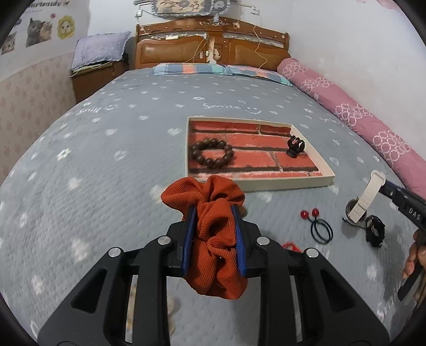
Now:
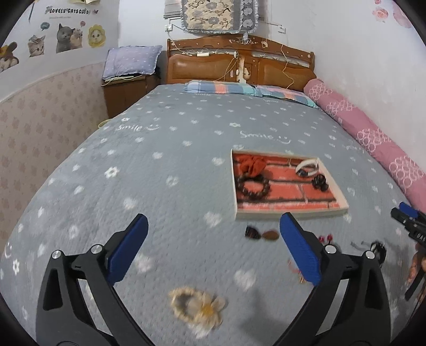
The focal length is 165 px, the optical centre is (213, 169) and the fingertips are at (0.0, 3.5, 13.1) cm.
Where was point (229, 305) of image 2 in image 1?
[181, 307]
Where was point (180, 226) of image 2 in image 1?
[121, 204]
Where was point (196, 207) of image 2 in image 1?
[142, 181]
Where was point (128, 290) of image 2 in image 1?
[65, 283]
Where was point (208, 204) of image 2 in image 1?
[157, 176]
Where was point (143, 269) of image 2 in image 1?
[80, 258]
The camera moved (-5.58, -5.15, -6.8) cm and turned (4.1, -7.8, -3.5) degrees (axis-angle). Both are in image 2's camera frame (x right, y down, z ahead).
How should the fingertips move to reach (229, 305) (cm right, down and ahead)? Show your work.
Same point in image 1: (181, 307)
Lens distortion: too large to triangulate
Estimated depth ≈ 20.5 cm
Right of the camera ≈ 2.7 cm
Down from the camera ≈ 22.7 cm
From the fingertips = (right, down, depth) − fingertips = (2.7, 22.7, 20.5) − (0.0, 3.5, 13.1) = (2.7, 19.2, 7.4) cm
Between the fingers? no
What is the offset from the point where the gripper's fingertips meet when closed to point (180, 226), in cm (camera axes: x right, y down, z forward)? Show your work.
Same point in image 1: (121, 204)
Lens distortion: too large to triangulate
Estimated depth ≈ 32.7 cm
Right of the camera ≈ -6.8 cm
Down from the camera ≈ 12.0 cm
From the fingertips = (right, down, depth) − fingertips = (-6.8, 12.0, 32.7) − (0.0, 3.5, 13.1) = (-6.8, 8.5, 19.6) cm
Between the fingers? no
